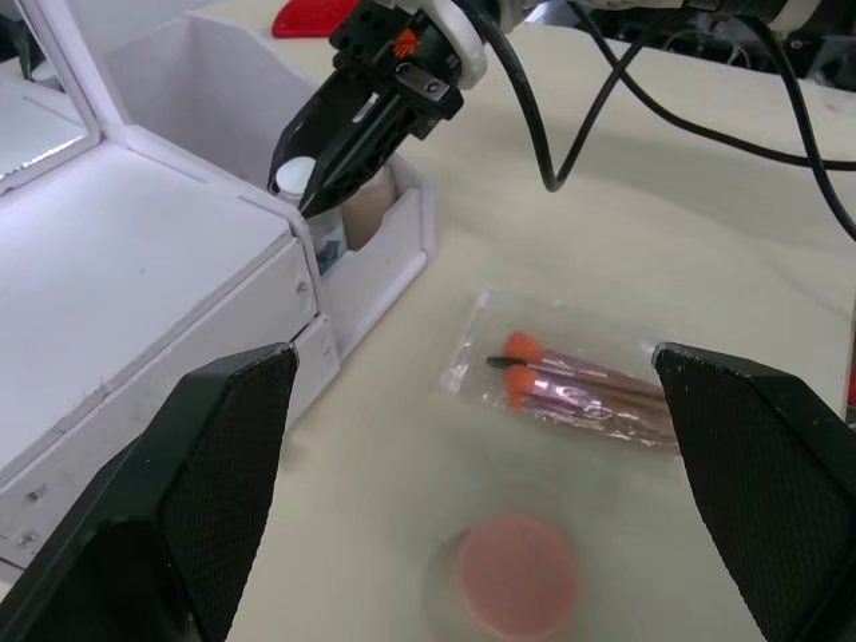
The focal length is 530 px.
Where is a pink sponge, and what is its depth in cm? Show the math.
Position in the image: (515, 562)
Opposite edges: (459, 578), (577, 578)
Size in pixels = 577 - 459 = 118 px
Actual size ≈ 5.2 cm
Distance = focal length * actual size / size in pixels = 530 * 5.2 / 118 = 23.4 cm
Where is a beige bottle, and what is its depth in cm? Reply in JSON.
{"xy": [364, 210], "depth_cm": 31.9}
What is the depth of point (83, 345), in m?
0.20
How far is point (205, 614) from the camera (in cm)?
6.2
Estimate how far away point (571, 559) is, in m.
0.24
